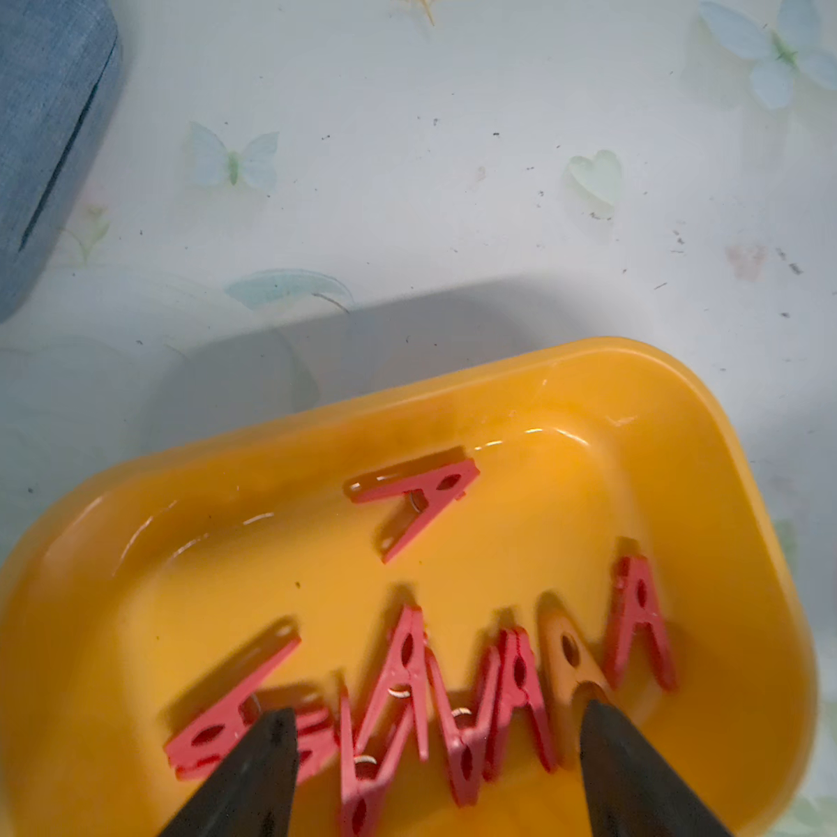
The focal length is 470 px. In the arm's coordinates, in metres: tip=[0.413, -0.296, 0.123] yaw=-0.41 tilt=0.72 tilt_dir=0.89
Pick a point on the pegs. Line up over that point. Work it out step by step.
Pegs: at (408, 651)
Going straight down, the gripper lands at: (381, 631)
Error right in the picture ≈ 0.011 m
Error up in the picture ≈ -0.007 m
Picture right, in the arm's axes = (cos(yaw), sin(yaw)) = (cos(-0.41), sin(-0.41)) = (0.917, -0.399)
Picture up, in the arm's axes = (-sin(yaw), cos(yaw)) = (0.399, 0.917)
Move = error right * picture right + error up * picture up = 0.011 * (0.917, -0.399) + (-0.007) * (0.399, 0.917) = (0.007, -0.011) m
Goal = tip + move = (0.413, -0.296) + (0.007, -0.011) = (0.420, -0.307) m
Distance to move = sqrt(0.007^2 + (-0.011)^2) = 0.013 m
Already lined up (within 0.02 m)? 0.013 < 0.02, so yes
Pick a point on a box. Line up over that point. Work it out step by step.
Box: at (725, 448)
Going straight down, the gripper lands at: (381, 631)
Error right in the picture ≈ 0.114 m
Error up in the picture ≈ 0.064 m
Picture right, in the arm's axes = (cos(yaw), sin(yaw)) = (cos(-0.41), sin(-0.41)) = (0.917, -0.399)
Picture up, in the arm's axes = (-sin(yaw), cos(yaw)) = (0.399, 0.917)
Move = error right * picture right + error up * picture up = 0.114 * (0.917, -0.399) + 0.064 * (0.399, 0.917) = (0.130, 0.013) m
Goal = tip + move = (0.413, -0.296) + (0.130, 0.013) = (0.543, -0.283) m
Distance to move = sqrt(0.130^2 + 0.013^2) = 0.131 m
Already lined up (within 0.02 m)? 0.131 >= 0.02, so no
